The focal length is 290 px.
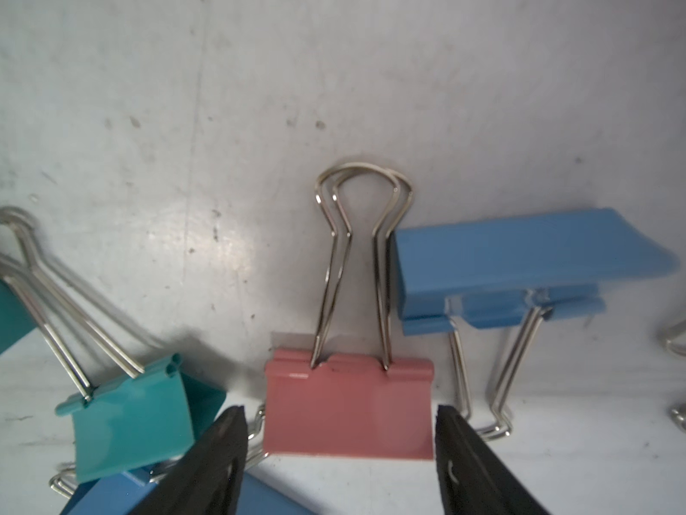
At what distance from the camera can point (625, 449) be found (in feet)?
0.349

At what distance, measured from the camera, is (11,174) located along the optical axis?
0.070 metres

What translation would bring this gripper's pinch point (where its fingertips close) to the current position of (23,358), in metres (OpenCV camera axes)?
(-0.107, -0.019, 0.001)

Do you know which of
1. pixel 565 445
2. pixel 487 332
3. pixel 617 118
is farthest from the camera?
pixel 565 445

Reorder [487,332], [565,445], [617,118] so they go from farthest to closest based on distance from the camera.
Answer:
[565,445] → [487,332] → [617,118]

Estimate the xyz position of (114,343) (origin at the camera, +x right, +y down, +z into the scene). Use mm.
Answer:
(-73, 26, 92)

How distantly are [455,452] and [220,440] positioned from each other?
0.064m

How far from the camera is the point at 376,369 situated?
8.9 cm

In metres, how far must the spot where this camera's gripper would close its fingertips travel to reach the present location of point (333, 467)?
0.035

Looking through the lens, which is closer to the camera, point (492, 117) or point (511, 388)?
point (492, 117)

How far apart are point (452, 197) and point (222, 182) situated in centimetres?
5.6

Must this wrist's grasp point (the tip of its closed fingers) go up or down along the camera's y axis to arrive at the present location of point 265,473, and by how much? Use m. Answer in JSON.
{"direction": "down", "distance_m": 0.033}

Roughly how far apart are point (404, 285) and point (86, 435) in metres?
0.112

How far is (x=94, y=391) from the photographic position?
9.5 centimetres

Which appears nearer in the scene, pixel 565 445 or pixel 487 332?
pixel 487 332

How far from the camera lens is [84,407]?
0.303ft

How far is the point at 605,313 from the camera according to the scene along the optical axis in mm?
82

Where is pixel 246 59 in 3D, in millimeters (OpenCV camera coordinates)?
(-20, -38, 59)

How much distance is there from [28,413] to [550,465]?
0.200m

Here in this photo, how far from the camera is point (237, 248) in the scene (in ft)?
0.251

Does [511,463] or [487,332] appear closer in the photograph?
[487,332]

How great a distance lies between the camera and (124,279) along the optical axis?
0.082m

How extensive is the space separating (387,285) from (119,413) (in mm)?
91

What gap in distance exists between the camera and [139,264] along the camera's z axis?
7.9cm

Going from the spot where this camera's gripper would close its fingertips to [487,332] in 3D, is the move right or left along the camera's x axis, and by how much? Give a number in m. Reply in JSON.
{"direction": "right", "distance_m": 0.043}

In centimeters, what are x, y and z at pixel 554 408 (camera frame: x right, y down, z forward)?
(7.2, 4.8, 9.9)

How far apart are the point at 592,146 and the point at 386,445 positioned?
89mm
